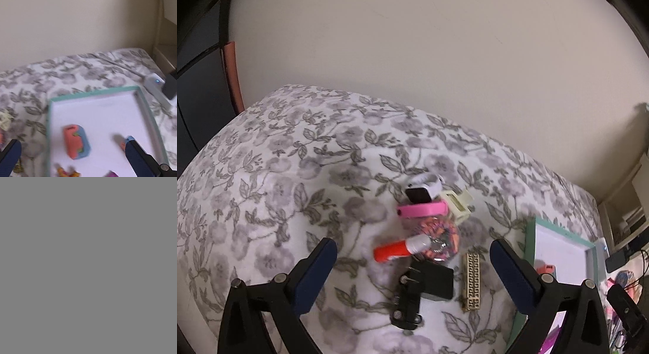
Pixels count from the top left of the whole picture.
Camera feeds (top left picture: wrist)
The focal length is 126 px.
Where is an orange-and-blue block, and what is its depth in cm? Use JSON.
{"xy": [77, 141], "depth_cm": 23.6}
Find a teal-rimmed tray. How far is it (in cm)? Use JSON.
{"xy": [143, 101], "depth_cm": 26.6}
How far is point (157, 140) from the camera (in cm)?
20.8
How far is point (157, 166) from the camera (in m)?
0.062
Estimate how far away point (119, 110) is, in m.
0.283
